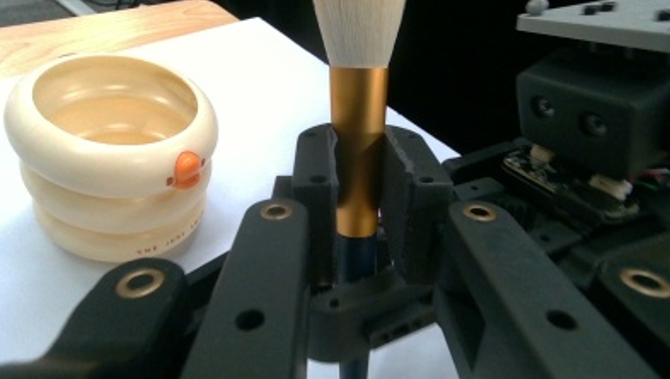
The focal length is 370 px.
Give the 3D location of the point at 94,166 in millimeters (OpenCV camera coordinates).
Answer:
(-113, -11, 173)

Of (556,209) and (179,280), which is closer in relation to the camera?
(179,280)

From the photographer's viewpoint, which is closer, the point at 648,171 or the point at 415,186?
the point at 415,186

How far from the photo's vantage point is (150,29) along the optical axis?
0.46 meters

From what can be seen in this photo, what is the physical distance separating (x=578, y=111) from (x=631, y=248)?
0.155ft

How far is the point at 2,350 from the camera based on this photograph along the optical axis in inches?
7.50

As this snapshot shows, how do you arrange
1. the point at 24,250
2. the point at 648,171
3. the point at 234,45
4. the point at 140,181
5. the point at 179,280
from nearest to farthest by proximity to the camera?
the point at 179,280, the point at 648,171, the point at 140,181, the point at 24,250, the point at 234,45

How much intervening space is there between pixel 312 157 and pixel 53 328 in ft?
0.68

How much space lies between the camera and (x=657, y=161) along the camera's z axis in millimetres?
120

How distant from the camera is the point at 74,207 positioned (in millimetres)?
193

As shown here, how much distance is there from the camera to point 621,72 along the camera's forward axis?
12.0 centimetres

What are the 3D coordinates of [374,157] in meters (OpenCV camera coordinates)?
(0.011, -0.009, 0.101)

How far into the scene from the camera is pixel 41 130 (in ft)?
0.56

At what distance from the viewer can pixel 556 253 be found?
11.4 centimetres

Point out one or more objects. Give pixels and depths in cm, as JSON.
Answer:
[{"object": "make-up brush", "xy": [358, 142], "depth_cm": 9.9}, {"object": "cup", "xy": [109, 159], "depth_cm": 17.5}]

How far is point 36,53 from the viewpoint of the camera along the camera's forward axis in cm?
36.4

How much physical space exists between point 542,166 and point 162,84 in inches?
8.71

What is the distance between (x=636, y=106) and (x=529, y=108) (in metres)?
0.04
